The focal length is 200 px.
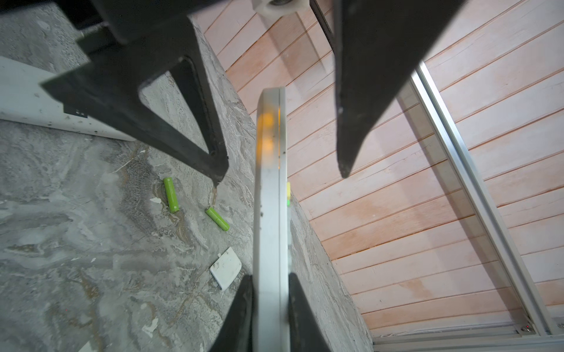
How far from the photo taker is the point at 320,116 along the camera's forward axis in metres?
0.531

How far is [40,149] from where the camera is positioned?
0.562ft

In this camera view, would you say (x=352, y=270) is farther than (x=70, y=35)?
Yes

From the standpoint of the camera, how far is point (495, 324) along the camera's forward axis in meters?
0.503

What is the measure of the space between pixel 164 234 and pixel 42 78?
177 mm

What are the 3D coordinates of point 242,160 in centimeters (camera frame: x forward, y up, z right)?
(42.8, 2.4, -5.5)

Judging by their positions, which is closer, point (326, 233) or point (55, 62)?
point (55, 62)

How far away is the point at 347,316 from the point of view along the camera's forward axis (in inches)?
20.28

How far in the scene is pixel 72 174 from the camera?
0.182m

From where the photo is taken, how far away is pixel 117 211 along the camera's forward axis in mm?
199

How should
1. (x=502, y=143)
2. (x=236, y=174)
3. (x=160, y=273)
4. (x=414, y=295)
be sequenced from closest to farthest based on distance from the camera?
(x=160, y=273), (x=236, y=174), (x=502, y=143), (x=414, y=295)

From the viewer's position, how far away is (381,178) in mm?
518

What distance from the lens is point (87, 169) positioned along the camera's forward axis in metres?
0.193

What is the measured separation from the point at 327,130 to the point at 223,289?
17.00 inches

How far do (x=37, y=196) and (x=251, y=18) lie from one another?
567 mm

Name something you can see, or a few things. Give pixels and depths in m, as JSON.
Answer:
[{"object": "white remote control", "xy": [270, 198], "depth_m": 0.078}]

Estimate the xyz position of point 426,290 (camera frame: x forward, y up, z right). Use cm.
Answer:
(54.2, -30.6, 43.8)

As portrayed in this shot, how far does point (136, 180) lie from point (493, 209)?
2.147ft
